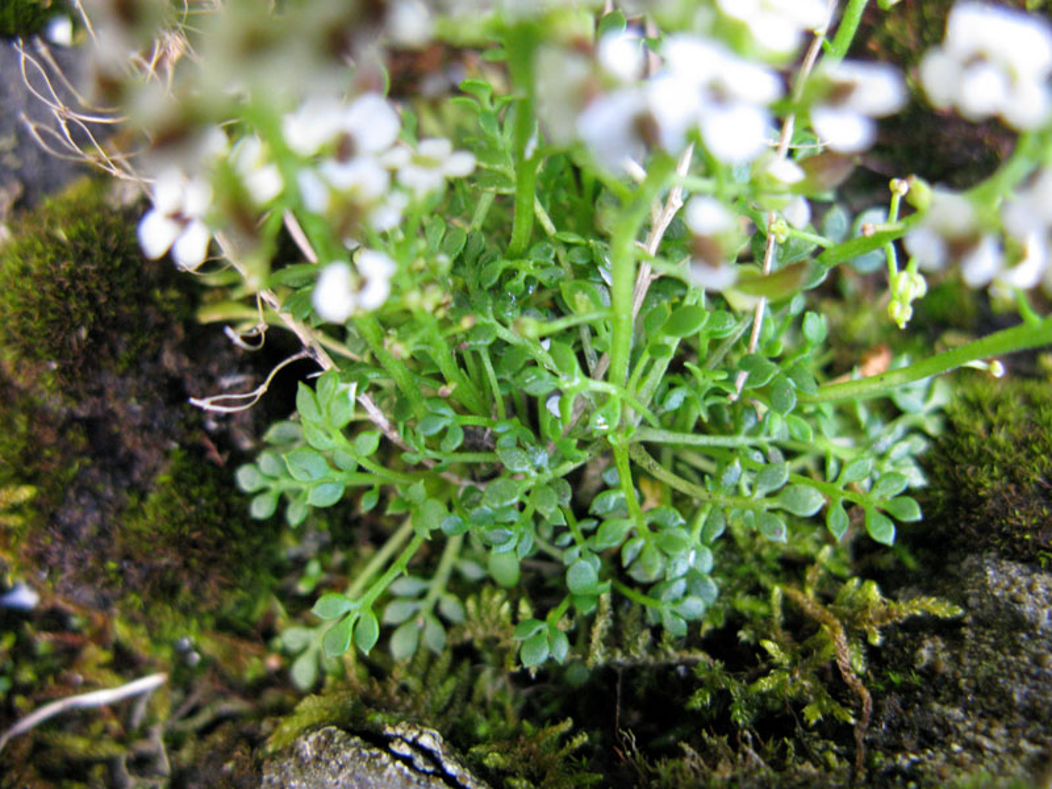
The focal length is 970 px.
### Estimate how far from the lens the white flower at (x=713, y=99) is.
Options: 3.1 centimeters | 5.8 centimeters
5.8 centimeters

